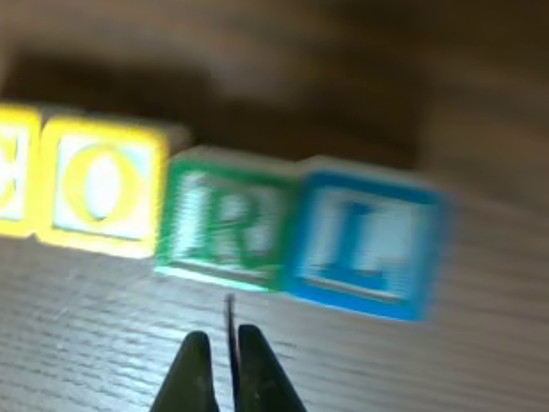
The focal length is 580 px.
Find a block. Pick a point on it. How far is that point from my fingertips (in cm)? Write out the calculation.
Where the fingertips would meet: pixel (204, 379), depth ≈ 9.5 cm
Block: pixel (363, 253), depth ≈ 12.4 cm
Forward = object depth − fingertip depth = 12.4 − 9.5 = 2.9 cm
Right of the fingertips ≈ 3.4 cm
Down from the fingertips ≈ -1.7 cm
Distance = √(forward² + right² + down²) = √(2.9² + 3.4² + (-1.7)²) = 4.8 cm
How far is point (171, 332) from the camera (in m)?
0.165
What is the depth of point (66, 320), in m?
0.170
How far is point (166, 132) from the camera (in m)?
0.136
